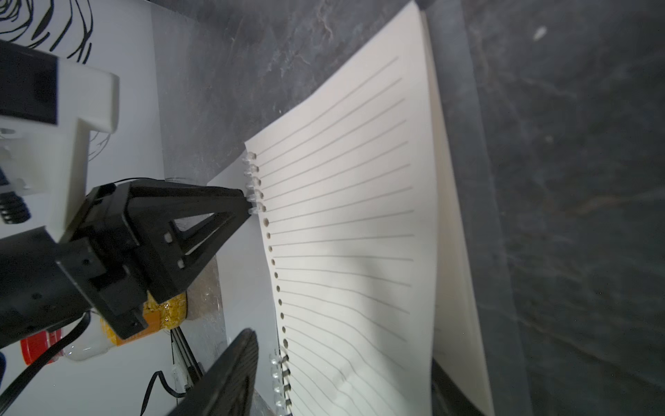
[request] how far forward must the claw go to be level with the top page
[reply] Something like 43 mm.
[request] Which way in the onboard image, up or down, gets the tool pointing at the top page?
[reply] Move up in the image.
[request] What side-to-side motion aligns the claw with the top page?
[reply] About 9 mm to the right.
